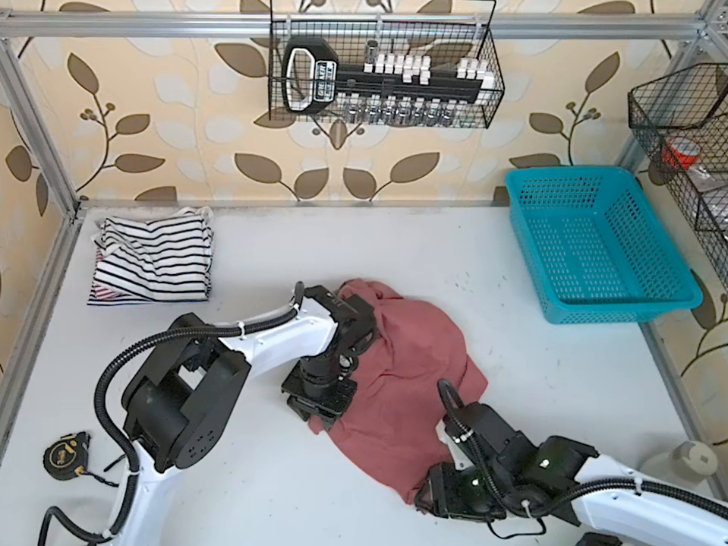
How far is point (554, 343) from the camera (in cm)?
102.1
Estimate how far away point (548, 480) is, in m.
0.595
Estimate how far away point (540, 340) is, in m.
1.046
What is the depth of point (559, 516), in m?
0.605
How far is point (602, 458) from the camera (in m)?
0.590
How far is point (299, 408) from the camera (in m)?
0.838
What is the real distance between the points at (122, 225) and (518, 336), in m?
0.787
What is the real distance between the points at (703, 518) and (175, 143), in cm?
100.2
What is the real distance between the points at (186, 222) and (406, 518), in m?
0.650
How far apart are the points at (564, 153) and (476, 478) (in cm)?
74.5
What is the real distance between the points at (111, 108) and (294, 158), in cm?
37.3
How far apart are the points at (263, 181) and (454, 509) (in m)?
0.750
